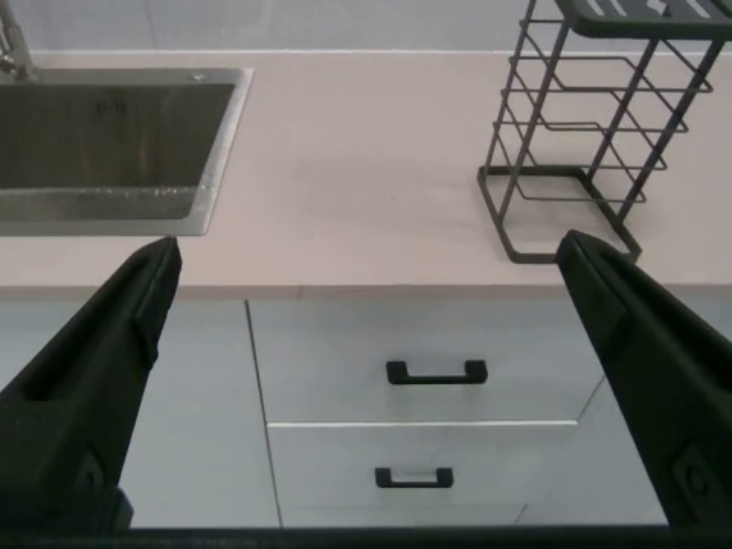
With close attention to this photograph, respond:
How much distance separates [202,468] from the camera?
0.60 metres

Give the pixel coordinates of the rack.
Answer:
[589, 130]

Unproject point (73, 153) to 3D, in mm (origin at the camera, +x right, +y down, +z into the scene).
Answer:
(-440, -183, 731)

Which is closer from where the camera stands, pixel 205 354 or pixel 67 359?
pixel 67 359

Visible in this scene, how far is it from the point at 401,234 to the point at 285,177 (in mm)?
146

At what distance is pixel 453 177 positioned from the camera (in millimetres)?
531

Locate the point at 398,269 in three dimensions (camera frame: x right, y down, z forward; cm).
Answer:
(2.6, -0.4, 41.1)

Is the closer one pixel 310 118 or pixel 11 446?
pixel 11 446

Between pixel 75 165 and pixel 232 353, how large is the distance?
1.595 ft

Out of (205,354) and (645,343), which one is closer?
(645,343)

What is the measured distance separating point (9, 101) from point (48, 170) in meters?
0.10

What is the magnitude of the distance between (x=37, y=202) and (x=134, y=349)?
0.78 meters

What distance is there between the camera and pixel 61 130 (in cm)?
71.3

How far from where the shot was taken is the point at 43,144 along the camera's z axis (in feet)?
2.36

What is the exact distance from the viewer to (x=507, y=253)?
43.6 cm

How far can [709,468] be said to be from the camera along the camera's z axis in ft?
0.26

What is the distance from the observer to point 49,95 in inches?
27.04

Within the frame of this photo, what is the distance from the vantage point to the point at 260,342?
0.45m
